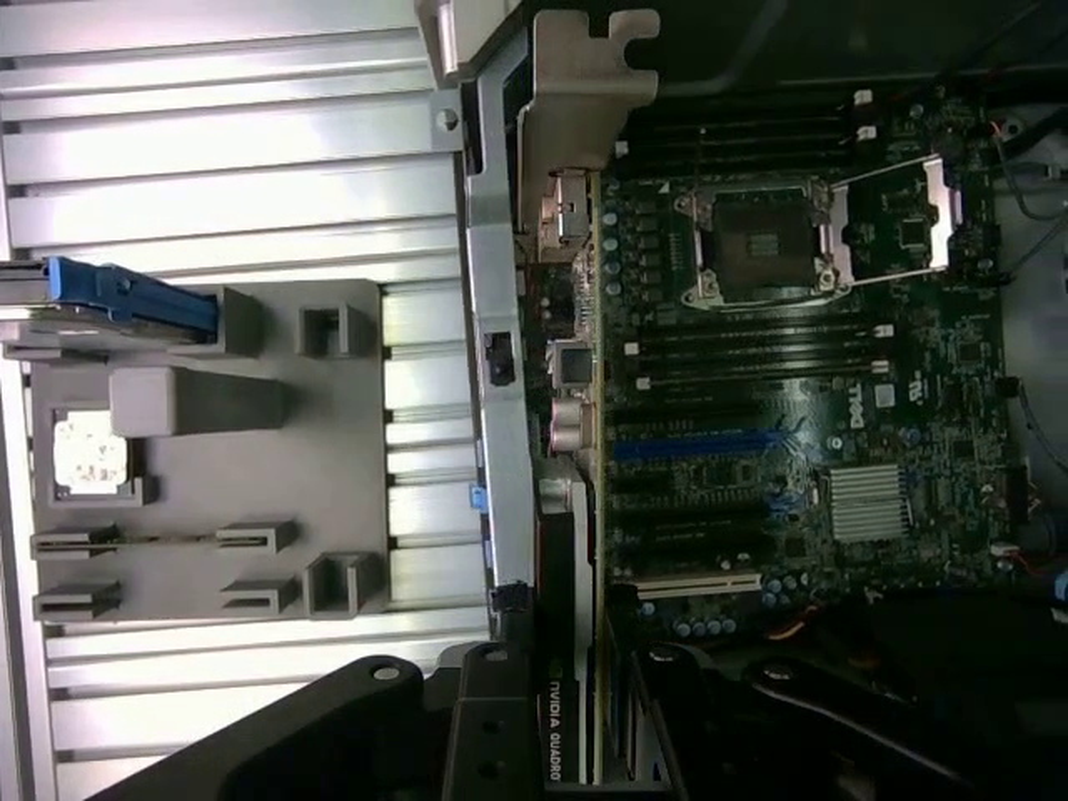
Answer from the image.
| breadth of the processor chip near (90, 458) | 1.8in. |
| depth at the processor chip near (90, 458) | 15.4in. |
